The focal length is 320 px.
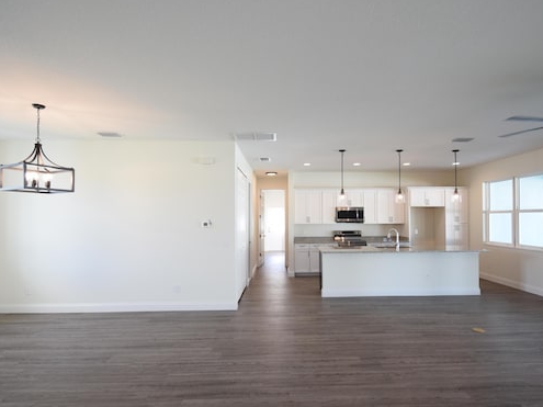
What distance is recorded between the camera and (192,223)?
17.0 ft

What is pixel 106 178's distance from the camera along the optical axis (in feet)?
17.2

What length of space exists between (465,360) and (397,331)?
3.08ft

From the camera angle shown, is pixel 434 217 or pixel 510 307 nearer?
pixel 510 307

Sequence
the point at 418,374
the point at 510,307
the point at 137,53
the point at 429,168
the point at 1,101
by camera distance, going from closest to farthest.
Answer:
the point at 137,53
the point at 418,374
the point at 1,101
the point at 510,307
the point at 429,168

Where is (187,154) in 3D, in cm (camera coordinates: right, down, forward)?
(-133, -79, 521)

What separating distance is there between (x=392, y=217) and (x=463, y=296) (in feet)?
8.96

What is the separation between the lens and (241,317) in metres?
4.75

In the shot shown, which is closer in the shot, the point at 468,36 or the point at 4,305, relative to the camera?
the point at 468,36

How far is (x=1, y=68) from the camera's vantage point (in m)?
2.70

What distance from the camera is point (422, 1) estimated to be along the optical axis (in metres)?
1.72

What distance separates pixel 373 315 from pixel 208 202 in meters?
3.08

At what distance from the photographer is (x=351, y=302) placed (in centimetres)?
552

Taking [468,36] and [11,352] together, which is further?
[11,352]

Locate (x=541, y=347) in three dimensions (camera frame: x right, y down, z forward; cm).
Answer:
(303, 161, 337)

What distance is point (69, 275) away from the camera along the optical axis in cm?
523

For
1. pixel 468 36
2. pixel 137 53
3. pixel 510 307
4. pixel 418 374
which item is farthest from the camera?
pixel 510 307

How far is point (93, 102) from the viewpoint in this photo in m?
3.47

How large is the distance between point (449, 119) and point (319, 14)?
107 inches

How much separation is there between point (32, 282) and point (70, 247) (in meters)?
0.78

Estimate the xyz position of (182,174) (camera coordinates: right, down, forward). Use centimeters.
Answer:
(-139, -45, 522)

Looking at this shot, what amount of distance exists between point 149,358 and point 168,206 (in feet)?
7.74

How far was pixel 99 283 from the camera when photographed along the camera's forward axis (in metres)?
5.22
